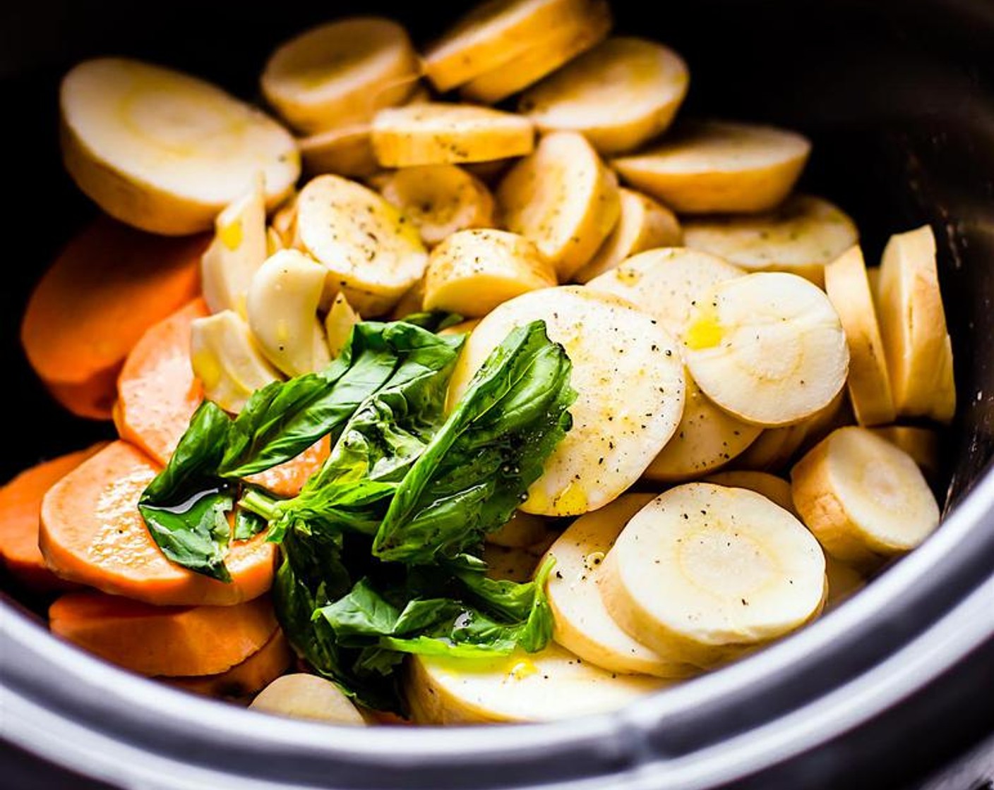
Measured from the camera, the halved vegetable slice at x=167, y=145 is 413 mm away.
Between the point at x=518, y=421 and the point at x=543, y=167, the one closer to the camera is the point at x=518, y=421.
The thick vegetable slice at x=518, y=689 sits 332 mm from the camera.
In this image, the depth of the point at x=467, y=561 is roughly 349 mm.
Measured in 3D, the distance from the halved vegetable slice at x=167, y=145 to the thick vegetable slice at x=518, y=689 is 164 mm.
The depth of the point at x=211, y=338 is 374 mm.
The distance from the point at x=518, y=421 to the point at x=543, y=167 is 96 mm.
